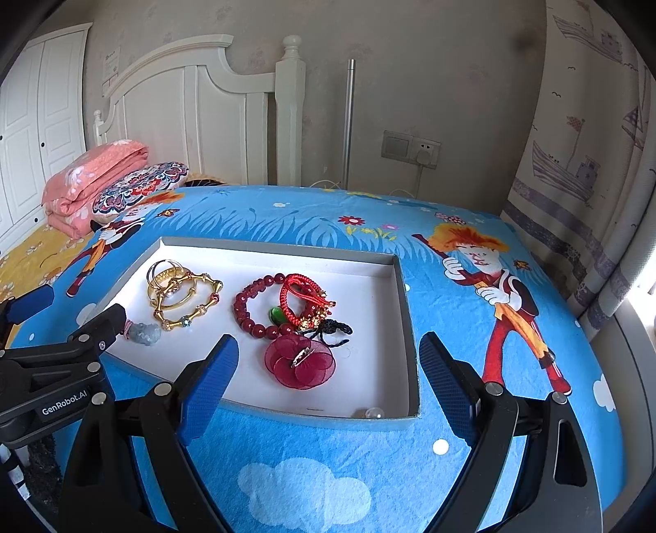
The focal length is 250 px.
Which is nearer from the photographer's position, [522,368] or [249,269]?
[522,368]

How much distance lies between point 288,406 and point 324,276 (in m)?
0.143

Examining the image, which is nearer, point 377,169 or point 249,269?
point 249,269

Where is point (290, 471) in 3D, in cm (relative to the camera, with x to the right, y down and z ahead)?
(-2.5, 12.7, 12.2)

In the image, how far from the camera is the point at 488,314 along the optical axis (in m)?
0.238

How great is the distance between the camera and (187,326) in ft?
0.669

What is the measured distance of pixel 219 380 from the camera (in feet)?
0.288

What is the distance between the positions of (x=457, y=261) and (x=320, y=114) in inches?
25.48

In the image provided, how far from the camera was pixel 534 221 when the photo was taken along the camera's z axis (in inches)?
15.41

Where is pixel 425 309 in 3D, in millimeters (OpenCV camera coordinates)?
(98, 39, 244)

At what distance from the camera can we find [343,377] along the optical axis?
0.179 m

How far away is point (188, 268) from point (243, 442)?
0.667 feet

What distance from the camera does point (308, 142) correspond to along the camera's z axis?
29.93 inches

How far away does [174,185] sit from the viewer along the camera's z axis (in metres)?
0.638

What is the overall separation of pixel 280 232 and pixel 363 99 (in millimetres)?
567

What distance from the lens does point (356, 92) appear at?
62.0 centimetres

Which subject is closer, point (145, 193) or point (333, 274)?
point (333, 274)

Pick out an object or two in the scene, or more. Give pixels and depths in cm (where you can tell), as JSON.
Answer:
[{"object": "curtain", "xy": [574, 172]}, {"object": "tray", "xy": [404, 328], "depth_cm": 19.6}]
